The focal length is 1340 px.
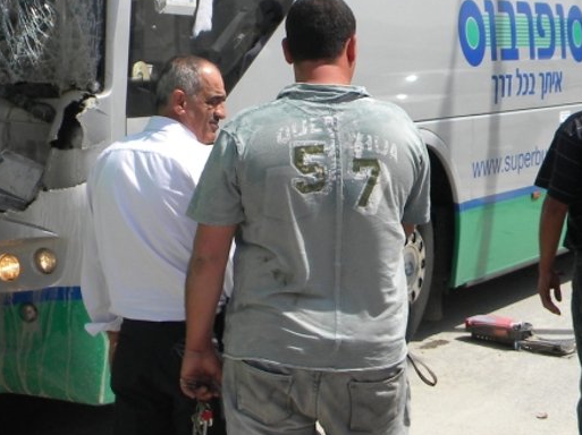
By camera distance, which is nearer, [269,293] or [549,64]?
[269,293]

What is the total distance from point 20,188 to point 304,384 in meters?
2.56

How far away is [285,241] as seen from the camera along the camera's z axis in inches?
140

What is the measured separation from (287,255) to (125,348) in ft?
2.37

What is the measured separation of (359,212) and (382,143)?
0.20 m

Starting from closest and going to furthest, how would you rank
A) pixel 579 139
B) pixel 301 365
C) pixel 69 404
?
pixel 301 365 → pixel 579 139 → pixel 69 404

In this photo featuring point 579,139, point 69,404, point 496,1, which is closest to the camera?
point 579,139

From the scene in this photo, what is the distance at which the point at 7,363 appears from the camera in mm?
5843

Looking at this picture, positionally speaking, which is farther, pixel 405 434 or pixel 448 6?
pixel 448 6

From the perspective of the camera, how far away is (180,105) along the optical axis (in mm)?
4099

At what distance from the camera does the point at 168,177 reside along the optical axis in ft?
13.1

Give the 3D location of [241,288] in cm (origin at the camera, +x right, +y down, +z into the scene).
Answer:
(-14, 19, 368)

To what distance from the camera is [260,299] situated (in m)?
3.61

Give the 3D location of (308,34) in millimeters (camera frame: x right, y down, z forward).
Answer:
(47, -503, 3663)

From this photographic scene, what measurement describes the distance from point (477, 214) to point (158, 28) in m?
3.56

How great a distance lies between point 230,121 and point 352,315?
0.61 meters

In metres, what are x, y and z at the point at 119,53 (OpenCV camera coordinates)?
(-0.74, -0.71, 5.77)

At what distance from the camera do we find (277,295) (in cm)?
360

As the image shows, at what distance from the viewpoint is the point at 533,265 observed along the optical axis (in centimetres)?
1136

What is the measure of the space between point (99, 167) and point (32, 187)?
176cm

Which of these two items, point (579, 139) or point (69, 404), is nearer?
point (579, 139)

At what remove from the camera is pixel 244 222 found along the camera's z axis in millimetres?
3625

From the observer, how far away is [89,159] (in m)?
5.73
